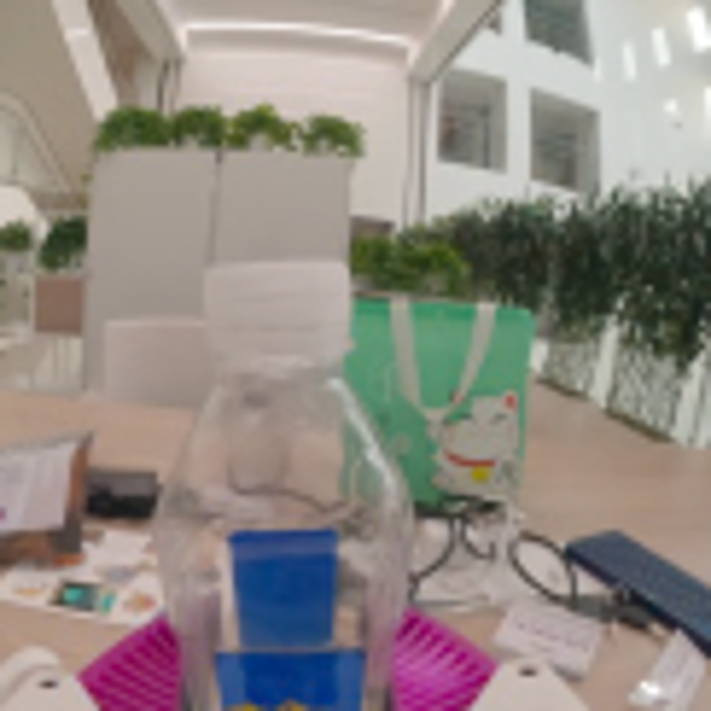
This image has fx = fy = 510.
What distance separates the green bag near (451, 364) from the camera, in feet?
2.0 ft
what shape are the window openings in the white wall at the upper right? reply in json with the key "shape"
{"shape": "rectangular"}
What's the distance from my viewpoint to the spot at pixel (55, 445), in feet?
1.7 ft
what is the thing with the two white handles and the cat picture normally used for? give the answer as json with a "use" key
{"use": "carrying things"}
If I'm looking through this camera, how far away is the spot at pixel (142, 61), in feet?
21.2 ft
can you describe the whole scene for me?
a clear plastic container with a white top stands close to the camera on a cluttered light wooden table, with a bright pink slatted item behind it. there's also a bag with a cartoon cat on it, some black cables and bits of paper. in the background are lots of green plants and a bright, white-walled building interior.
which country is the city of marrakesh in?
morocco
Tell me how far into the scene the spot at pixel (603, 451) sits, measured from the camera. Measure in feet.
3.2 ft
